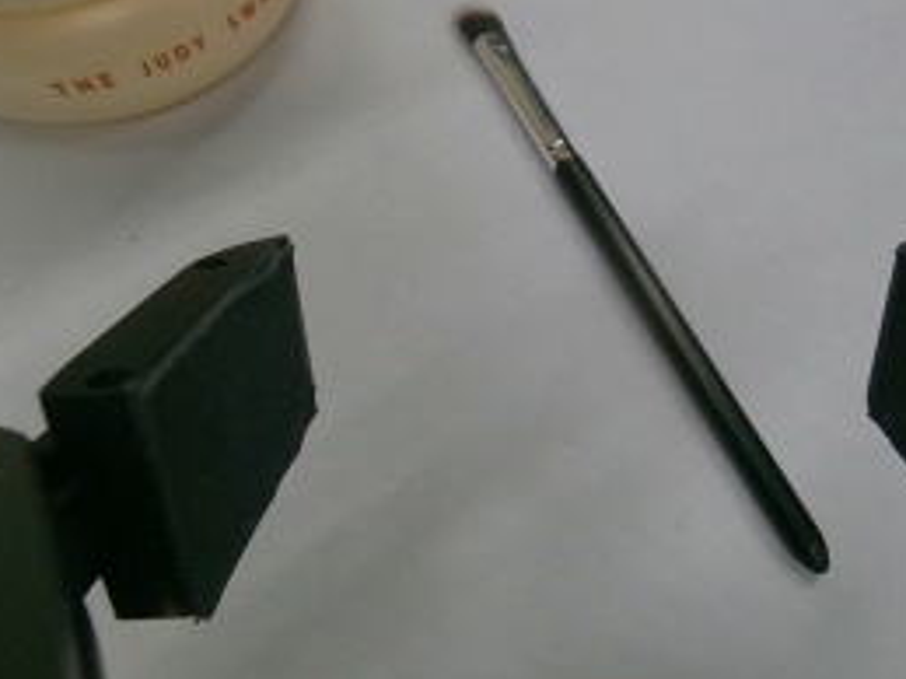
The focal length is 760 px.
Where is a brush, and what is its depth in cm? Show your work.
Location: (480, 22)
Opposite edges: (470, 8), (823, 572)
Size in pixels = √((823 - 470)² + (572 - 8)²) = 665 px
Physical size ≈ 15.7 cm
Depth = focal length × physical size / size in pixels = 760 × 15.7 / 665 = 17.9 cm
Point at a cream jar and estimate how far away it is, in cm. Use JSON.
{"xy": [71, 29], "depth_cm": 14.4}
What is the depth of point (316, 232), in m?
0.170
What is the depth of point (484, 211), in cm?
17.5
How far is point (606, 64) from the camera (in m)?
0.192
